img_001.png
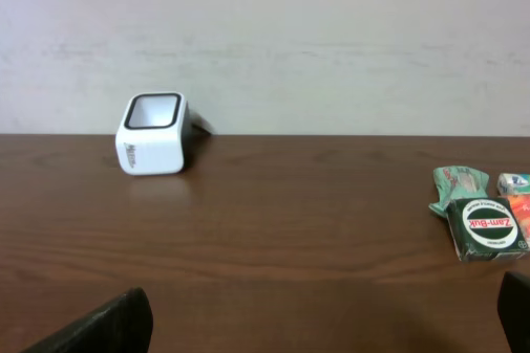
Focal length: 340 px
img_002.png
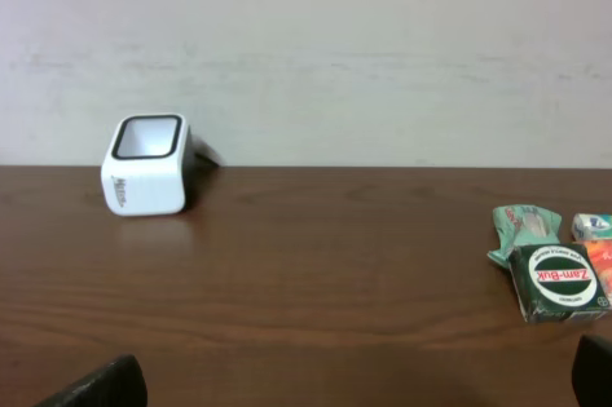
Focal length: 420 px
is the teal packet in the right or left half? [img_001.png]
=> Right
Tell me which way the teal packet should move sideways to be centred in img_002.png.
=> Left
